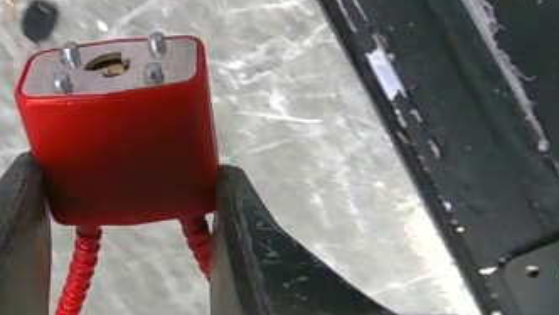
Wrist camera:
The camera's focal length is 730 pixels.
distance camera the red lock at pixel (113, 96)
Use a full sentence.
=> Along the camera's viewing axis, the red lock at pixel (113, 96) is 12.2 centimeters out.
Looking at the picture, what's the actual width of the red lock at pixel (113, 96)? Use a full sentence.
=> A grasp on the red lock at pixel (113, 96) requires a jaw opening of about 3.2 centimeters.
